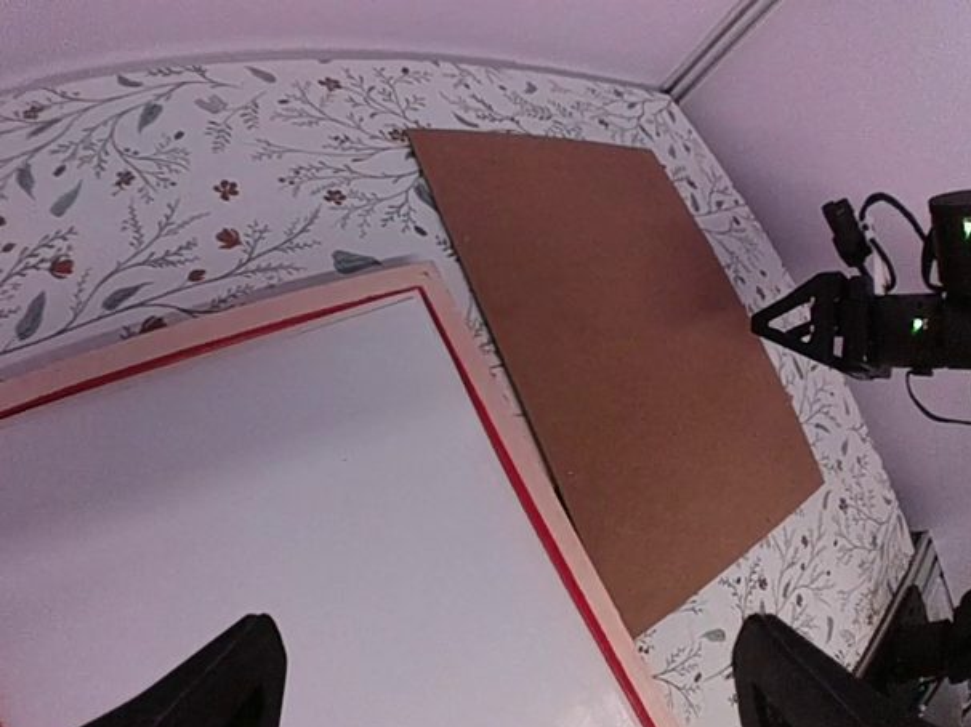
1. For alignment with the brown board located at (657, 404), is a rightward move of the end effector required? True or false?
True.
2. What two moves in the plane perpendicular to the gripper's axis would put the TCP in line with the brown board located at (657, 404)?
Right by 11.2 centimetres / down by 10.5 centimetres.
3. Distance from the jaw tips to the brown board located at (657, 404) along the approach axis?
Approx. 29.3 centimetres.
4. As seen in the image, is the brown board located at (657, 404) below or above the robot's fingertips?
Above.
